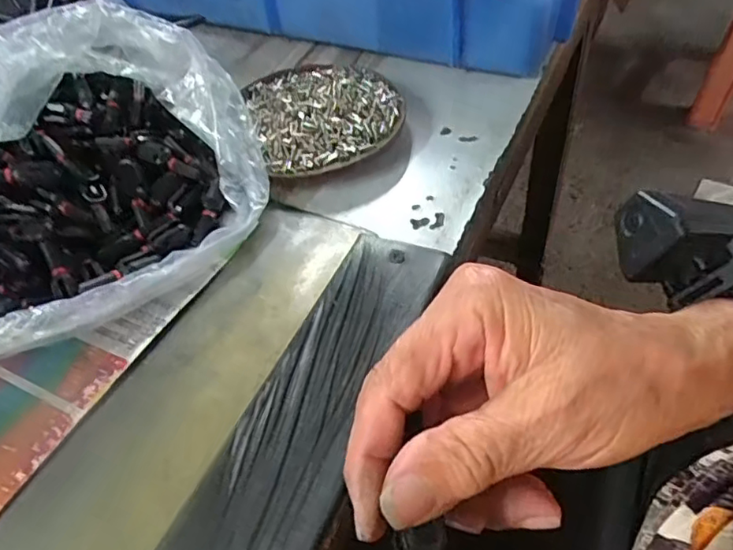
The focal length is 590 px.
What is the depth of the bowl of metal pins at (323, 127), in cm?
37.2
